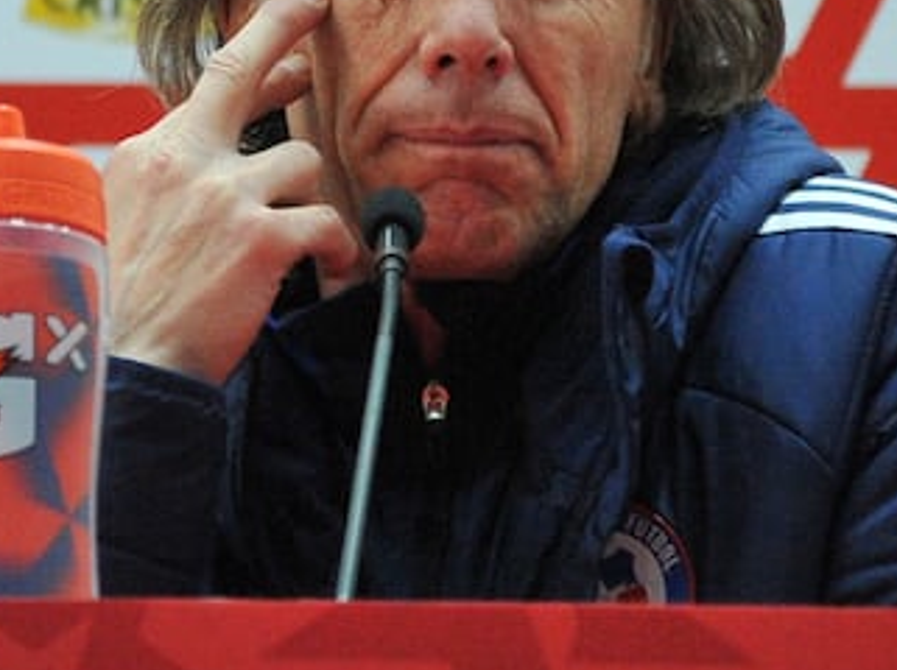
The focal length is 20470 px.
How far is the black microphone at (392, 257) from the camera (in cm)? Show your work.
Edge pixels: (387, 189), (356, 597)
True size across the line of sight ~ 15.8 cm
Size in pixels = sqrt((387 - 356)**2 + (597 - 189)**2) = 409 px
Distance = focal length * true size / size in pixels = 20470 * 15.8 / 409 = 790.8 cm
